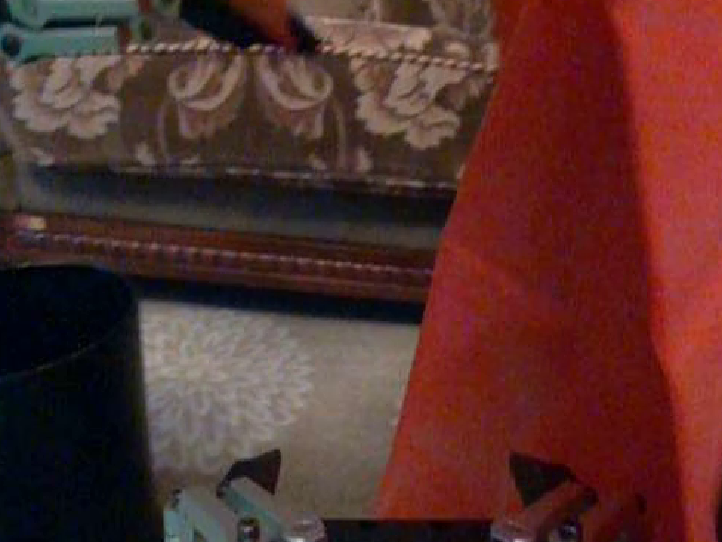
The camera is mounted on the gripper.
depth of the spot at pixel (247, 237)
39.7 inches

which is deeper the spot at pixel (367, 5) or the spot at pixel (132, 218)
the spot at pixel (367, 5)

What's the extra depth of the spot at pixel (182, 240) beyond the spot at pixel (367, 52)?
5.7 inches

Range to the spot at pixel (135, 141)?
34.2 inches

